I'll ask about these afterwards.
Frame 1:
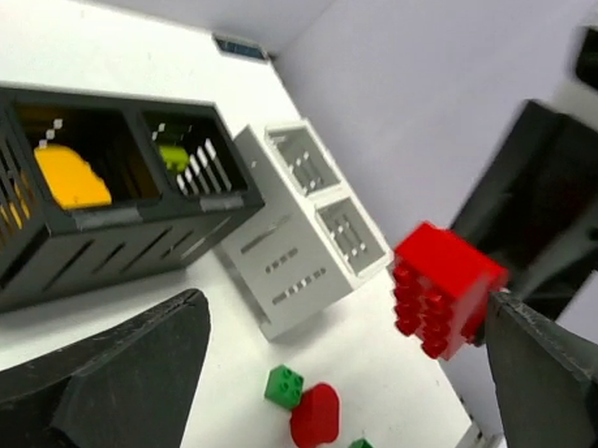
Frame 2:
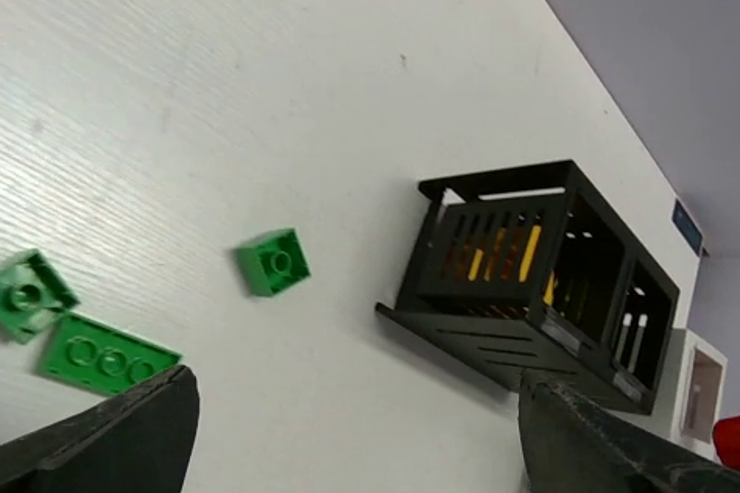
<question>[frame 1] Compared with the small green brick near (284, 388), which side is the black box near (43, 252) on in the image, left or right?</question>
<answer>Left.</answer>
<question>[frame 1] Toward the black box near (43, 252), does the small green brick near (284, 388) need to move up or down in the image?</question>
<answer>Up.</answer>
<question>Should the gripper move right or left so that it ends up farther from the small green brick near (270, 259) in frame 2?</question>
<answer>Right.</answer>
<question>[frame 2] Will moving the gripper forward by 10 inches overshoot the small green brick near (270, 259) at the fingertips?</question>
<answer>Yes.</answer>
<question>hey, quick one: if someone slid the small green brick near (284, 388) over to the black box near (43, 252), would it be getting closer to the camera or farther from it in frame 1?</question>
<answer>Closer.</answer>
